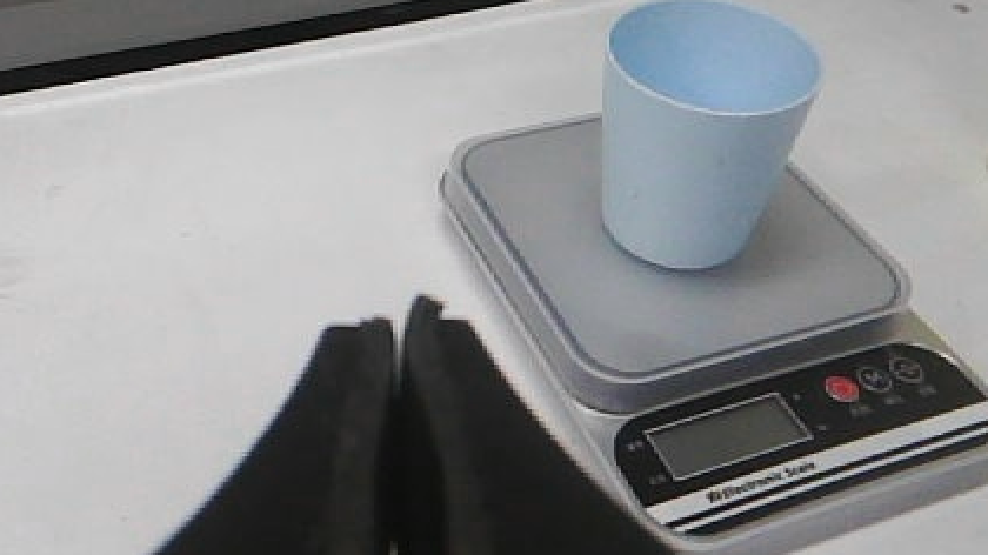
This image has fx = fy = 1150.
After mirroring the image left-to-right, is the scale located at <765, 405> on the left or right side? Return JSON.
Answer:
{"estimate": "left"}
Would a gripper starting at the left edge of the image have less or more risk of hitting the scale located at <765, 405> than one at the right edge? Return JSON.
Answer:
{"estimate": "less"}
